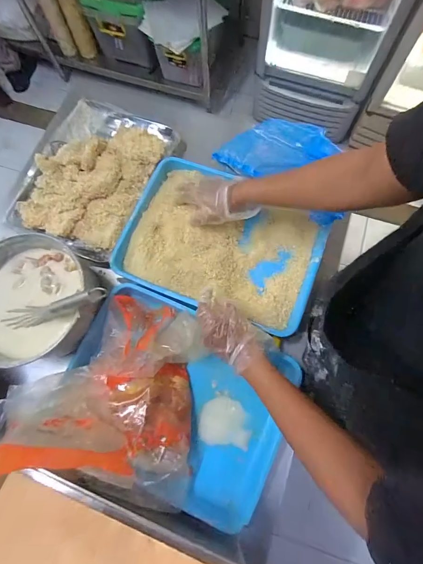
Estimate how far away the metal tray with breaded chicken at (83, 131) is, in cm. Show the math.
Opposite edges: (161, 123), (74, 251)
Physical size: about 36.2 cm
Apparent size = sqrt((161 - 74)^2 + (251 - 123)^2) = 155 px
Focal length: about 300 px
Distance = focal length * physical size / apparent size = 300 * 36.2 / 155 = 70.1 cm
